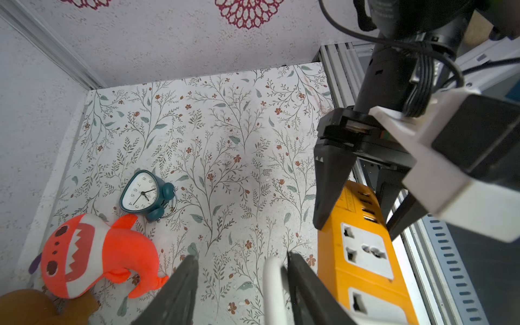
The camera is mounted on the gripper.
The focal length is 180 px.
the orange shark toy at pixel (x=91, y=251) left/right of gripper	left
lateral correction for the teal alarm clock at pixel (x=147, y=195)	left
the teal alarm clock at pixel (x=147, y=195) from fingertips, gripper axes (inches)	8.2 to the left, 5.7 down, 9.7 forward
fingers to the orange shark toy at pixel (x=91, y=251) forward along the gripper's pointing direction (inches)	5.9
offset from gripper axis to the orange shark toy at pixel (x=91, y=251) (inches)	10.5 to the left, 7.1 down
